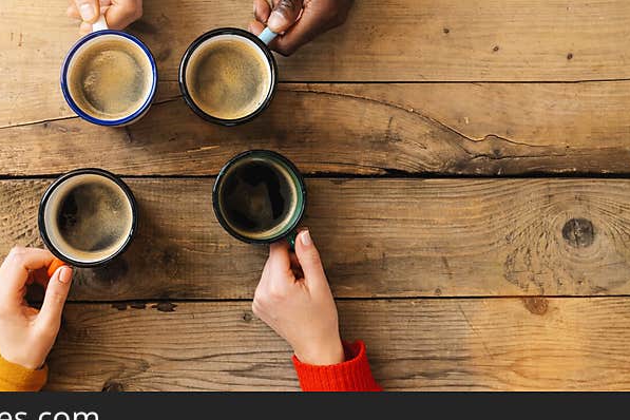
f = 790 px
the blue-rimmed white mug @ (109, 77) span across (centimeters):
9.0
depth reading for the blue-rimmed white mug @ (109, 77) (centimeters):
71.9
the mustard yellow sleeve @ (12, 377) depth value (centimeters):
70.8
